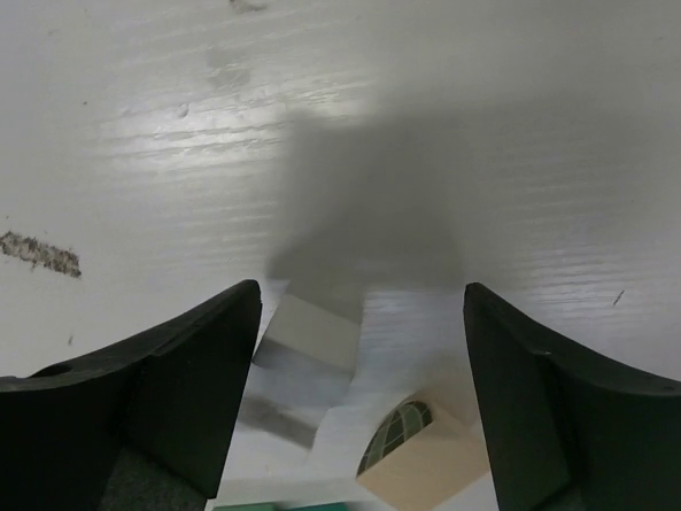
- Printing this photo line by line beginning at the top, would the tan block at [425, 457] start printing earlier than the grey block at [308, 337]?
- No
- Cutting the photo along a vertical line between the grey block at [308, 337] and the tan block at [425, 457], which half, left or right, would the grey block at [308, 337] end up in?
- Left
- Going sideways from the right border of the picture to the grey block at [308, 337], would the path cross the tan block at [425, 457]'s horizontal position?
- Yes
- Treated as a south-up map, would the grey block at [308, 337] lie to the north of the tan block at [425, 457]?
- No
